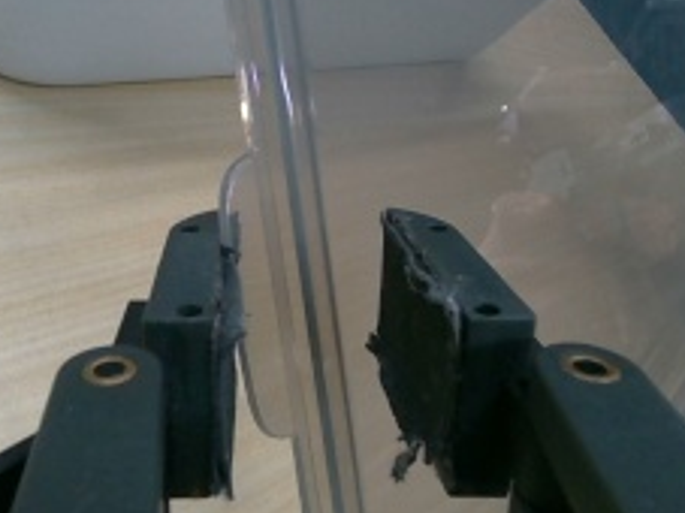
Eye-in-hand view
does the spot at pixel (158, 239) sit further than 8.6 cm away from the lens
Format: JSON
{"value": true}
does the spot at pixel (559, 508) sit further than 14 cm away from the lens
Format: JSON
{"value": false}
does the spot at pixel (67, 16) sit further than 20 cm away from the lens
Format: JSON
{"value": false}
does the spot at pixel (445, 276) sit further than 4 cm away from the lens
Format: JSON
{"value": true}
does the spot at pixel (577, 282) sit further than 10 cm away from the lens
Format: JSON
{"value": true}
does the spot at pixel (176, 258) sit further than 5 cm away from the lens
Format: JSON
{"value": true}
